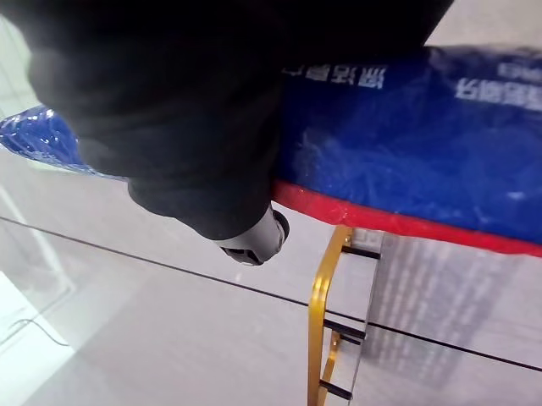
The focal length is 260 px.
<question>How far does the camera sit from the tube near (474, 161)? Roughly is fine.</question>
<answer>I'd estimate 60 millimetres.</answer>
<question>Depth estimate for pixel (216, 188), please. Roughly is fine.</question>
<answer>69 millimetres or so.</answer>
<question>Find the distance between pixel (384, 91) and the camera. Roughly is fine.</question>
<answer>It's 65 millimetres away.</answer>
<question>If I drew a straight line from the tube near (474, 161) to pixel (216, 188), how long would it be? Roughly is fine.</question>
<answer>Somewhere around 64 millimetres.</answer>
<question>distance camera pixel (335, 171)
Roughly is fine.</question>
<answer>74 millimetres, roughly.</answer>
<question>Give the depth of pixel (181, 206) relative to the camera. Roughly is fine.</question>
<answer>Depth: 72 millimetres.</answer>
